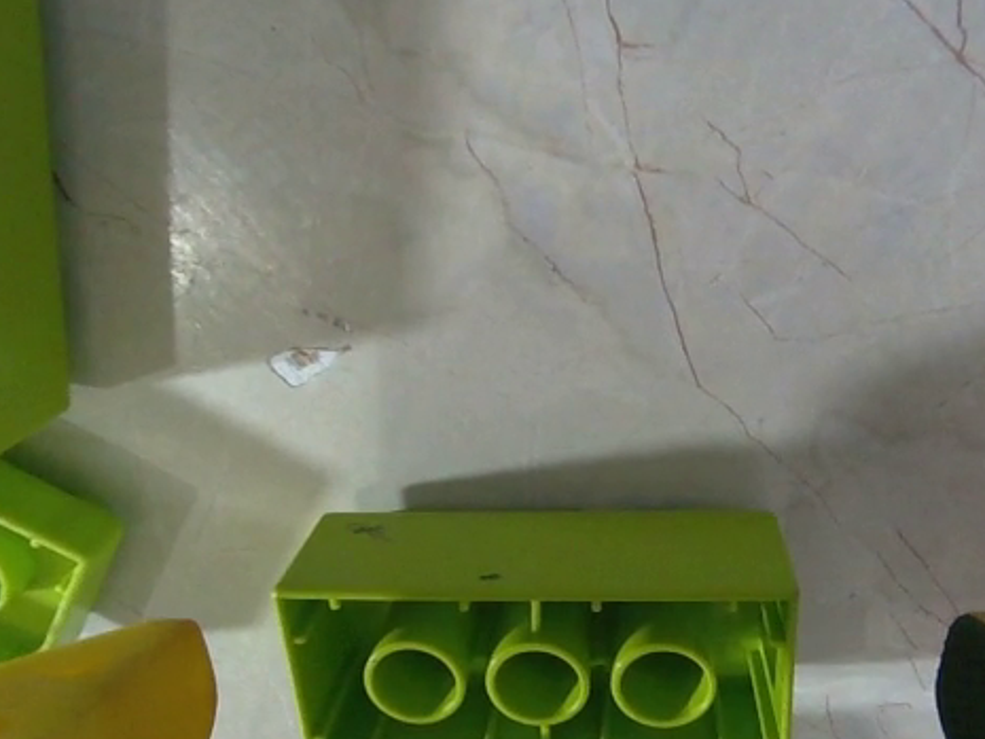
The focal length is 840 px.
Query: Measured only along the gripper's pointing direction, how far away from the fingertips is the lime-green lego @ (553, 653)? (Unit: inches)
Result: 0.3 inches
